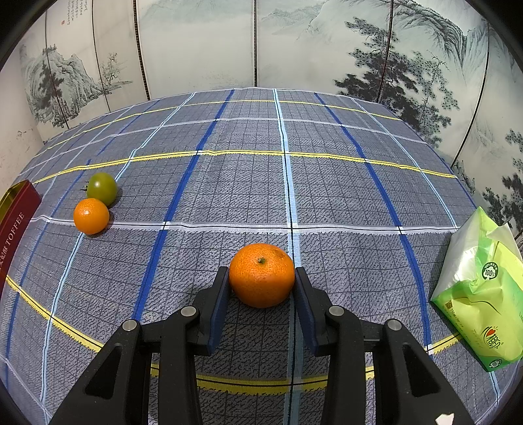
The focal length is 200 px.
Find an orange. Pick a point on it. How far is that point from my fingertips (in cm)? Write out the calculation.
Where the fingertips would meet: pixel (261, 277), depth ≈ 12.9 cm
Orange: pixel (262, 269), depth ≈ 10.2 cm
Ahead = object depth − fingertip depth = 10.2 − 12.9 = -2.7 cm
Right of the fingertips ≈ 0.0 cm
Down from the fingertips ≈ -1.2 cm
Distance = √(ahead² + right² + down²) = √((-2.7)² + 0.0² + (-1.2)²) = 3.0 cm
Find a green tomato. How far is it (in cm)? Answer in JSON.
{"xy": [102, 188], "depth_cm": 15.1}
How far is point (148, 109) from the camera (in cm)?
37.7
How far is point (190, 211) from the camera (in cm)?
16.4
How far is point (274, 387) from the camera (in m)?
0.08
